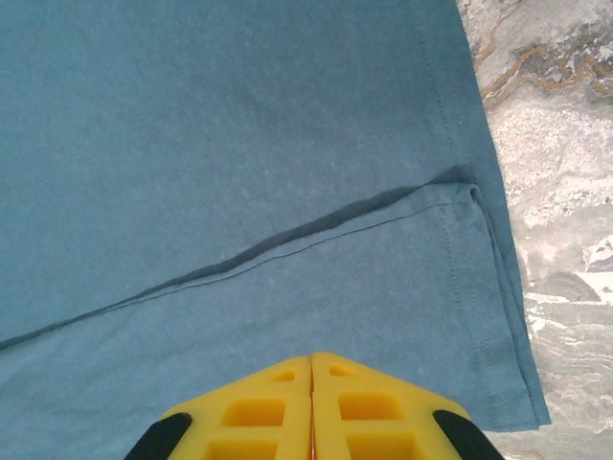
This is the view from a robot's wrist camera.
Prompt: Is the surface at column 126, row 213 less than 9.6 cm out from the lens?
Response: no

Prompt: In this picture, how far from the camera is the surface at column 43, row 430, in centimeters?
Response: 26

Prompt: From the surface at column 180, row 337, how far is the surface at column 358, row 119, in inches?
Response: 6

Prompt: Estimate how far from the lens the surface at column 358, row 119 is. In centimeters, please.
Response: 18

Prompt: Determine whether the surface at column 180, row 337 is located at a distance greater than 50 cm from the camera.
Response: no

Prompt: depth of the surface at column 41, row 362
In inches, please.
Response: 10

